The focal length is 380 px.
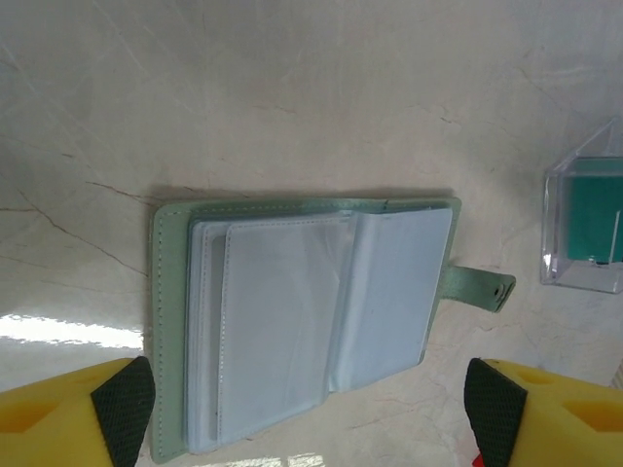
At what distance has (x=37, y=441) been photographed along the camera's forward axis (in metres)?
0.057

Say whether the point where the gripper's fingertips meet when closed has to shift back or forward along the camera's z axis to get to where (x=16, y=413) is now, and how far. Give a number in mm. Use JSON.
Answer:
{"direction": "back", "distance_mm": 24}

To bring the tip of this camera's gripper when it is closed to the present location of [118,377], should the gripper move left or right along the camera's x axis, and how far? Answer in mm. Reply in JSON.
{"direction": "left", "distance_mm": 39}

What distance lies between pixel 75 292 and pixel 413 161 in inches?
5.87

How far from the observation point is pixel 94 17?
0.328 feet

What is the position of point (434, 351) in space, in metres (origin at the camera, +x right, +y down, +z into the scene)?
(0.084, 0.077, 0.250)

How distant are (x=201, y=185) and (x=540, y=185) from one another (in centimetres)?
23.8

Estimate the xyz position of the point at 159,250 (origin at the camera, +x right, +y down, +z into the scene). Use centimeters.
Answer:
(-4.8, 0.5, 12.5)

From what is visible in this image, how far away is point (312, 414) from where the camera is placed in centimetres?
20.0

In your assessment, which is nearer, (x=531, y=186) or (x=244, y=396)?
(x=244, y=396)

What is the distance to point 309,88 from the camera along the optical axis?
0.462 ft

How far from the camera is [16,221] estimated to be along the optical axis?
4.08 inches

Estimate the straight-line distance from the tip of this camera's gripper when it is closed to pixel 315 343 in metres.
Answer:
0.077

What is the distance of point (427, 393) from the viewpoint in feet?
0.858

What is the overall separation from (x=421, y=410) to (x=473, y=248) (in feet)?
0.390

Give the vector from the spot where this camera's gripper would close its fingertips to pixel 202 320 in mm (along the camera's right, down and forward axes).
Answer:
(-37, -5, 41)

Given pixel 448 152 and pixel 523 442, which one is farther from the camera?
pixel 448 152

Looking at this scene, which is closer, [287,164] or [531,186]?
[287,164]

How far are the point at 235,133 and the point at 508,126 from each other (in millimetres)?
168

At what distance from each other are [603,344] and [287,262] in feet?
1.704

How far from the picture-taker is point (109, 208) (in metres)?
0.116

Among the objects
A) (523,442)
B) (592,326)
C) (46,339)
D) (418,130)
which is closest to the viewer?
(523,442)

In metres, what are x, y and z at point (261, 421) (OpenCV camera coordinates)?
(-0.019, 0.080, 0.163)

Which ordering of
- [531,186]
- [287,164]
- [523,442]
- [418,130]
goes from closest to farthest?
[523,442], [287,164], [418,130], [531,186]

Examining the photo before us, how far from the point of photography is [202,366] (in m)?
0.139

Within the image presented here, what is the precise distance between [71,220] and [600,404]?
13.4cm

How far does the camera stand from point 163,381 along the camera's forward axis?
0.447 feet
